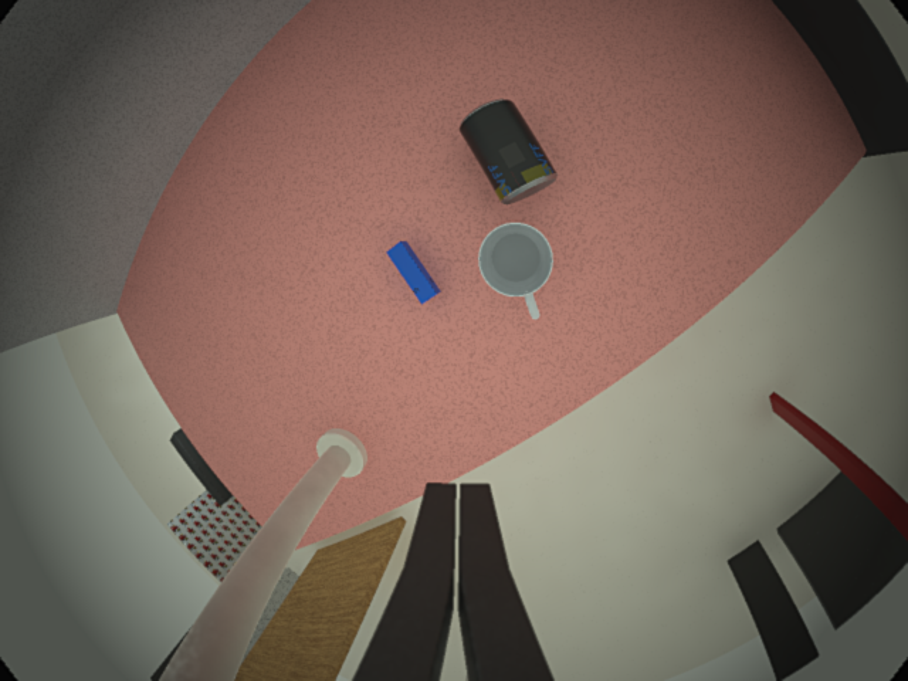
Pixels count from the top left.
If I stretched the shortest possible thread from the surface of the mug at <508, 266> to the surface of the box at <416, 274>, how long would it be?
about 7.3 cm

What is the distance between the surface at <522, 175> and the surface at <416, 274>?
about 17.7 cm

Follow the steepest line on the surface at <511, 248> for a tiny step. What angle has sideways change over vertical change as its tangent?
about 90 deg

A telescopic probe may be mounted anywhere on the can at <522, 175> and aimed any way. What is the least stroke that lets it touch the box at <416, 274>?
about 12.8 cm

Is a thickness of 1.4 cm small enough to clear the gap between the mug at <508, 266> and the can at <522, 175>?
yes

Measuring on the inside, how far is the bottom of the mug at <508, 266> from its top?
about 8.6 cm

